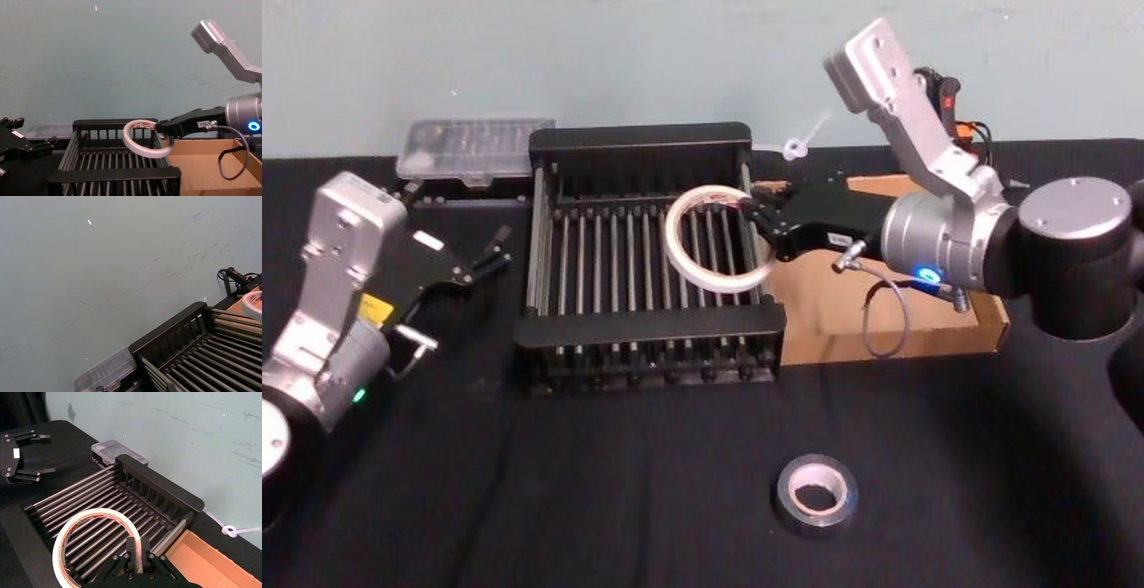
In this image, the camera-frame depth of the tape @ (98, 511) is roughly 19.0 cm.
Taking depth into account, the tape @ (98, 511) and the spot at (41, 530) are 18.2 cm apart.
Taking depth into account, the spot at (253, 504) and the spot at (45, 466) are 53.2 cm apart.
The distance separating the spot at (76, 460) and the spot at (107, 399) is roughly 21.0 cm.
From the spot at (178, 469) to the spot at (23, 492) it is 38.9 cm.
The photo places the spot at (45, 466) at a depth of 48.6 cm.
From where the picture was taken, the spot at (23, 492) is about 40.1 cm away.
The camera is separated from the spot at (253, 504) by 29.2 cm.
